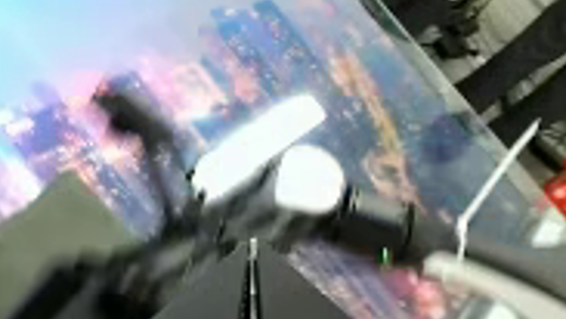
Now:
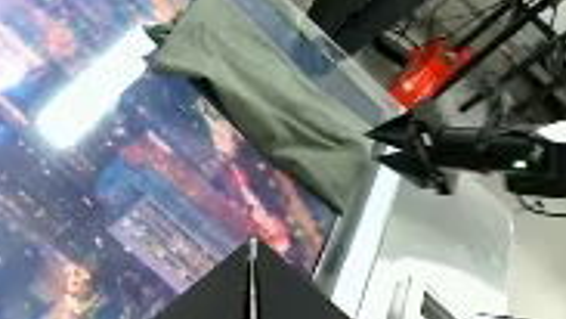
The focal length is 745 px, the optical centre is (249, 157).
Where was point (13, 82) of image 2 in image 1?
[202, 115]
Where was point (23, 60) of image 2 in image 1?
[211, 98]
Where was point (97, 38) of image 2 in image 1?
[279, 89]
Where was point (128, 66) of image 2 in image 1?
[301, 119]
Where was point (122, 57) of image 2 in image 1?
[296, 110]
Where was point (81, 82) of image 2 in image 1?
[259, 125]
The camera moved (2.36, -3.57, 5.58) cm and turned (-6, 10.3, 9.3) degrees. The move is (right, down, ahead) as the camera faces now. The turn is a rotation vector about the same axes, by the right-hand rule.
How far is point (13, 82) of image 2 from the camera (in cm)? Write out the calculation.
Same point in image 1: (202, 115)
Lens distortion: small
Without the rotation = (202, 115) rotated by (6, -10.3, -9.3) degrees = (51, 53)
Shift in x = 51 - 13 = 38 px
Pixels from centre = 51 - 249 = -198 px
Depth = (focal length × move right - pixels from centre × move ahead) / shift = (745 × 2.36 - (-198) × 5.58) / 38 = (1758.2 - (-1104.84)) / 38 = 2863.04 / 38 = 75.3 cm
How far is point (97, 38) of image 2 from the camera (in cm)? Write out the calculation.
Same point in image 1: (279, 89)
Lens distortion: small
Without the rotation = (279, 89) rotated by (6, -10.3, -9.3) degrees = (126, 15)
Shift in x = 126 - 97 = 29 px
Pixels from centre = 126 - 249 = -123 px
Depth = (focal length × move right - pixels from centre × move ahead) / shift = (745 × 2.36 - (-123) × 5.58) / 29 = (1758.2 - (-686.34)) / 29 = 2444.54 / 29 = 84.3 cm
